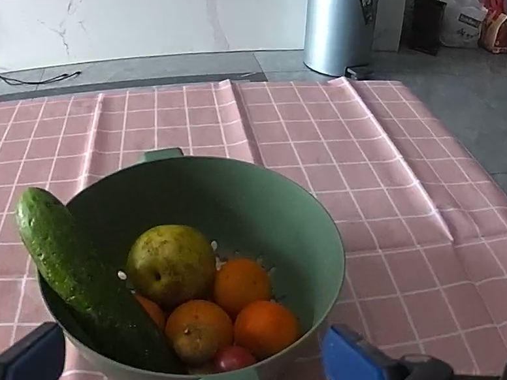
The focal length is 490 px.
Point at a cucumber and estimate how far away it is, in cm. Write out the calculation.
Position in the image: (89, 287)
Edge pixels: (69, 307), (116, 272)
Size in pixels = sqrt((116 - 69)^2 + (307 - 272)^2) = 59 px
Physical size ≈ 3.4 cm
Distance = focal length * physical size / size in pixels = 490 * 3.4 / 59 = 28.2 cm
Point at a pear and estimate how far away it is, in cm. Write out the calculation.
Position in the image: (171, 264)
Edge pixels: (159, 225), (182, 303)
Size in pixels = sqrt((182 - 159)^2 + (303 - 225)^2) = 81 px
Physical size ≈ 5.5 cm
Distance = focal length * physical size / size in pixels = 490 * 5.5 / 81 = 33.3 cm
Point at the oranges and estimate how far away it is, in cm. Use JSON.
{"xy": [240, 300], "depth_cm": 32.6}
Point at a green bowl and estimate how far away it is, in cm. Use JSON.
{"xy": [325, 245], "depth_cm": 31.8}
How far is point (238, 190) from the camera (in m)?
0.375
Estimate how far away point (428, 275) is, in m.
0.372
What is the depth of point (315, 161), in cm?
50.5
